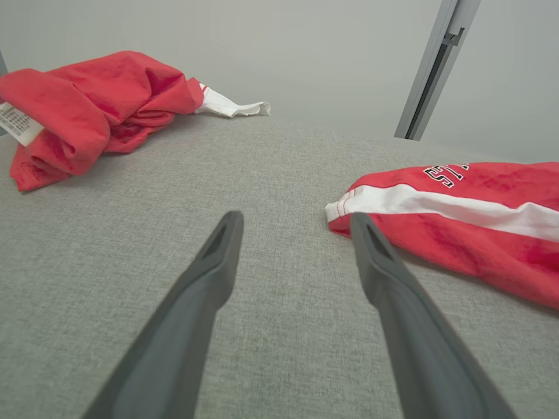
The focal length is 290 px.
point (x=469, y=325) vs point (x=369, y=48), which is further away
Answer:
Point (x=369, y=48)
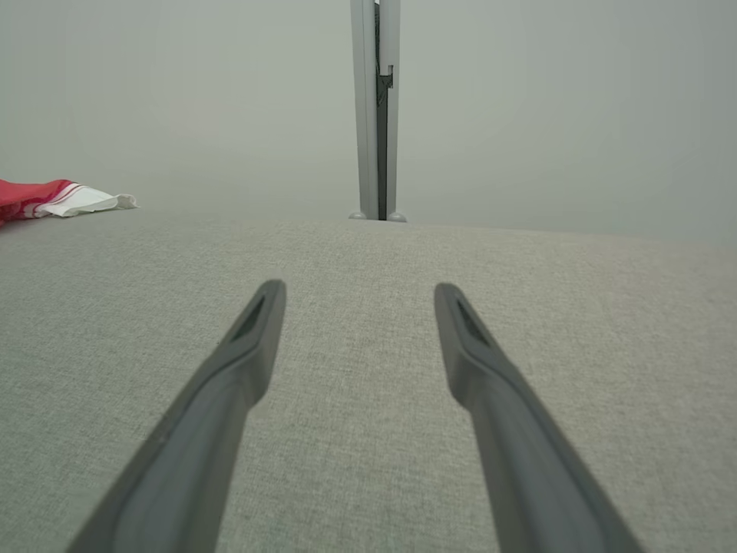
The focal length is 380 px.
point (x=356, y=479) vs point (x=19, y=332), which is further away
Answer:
Point (x=19, y=332)
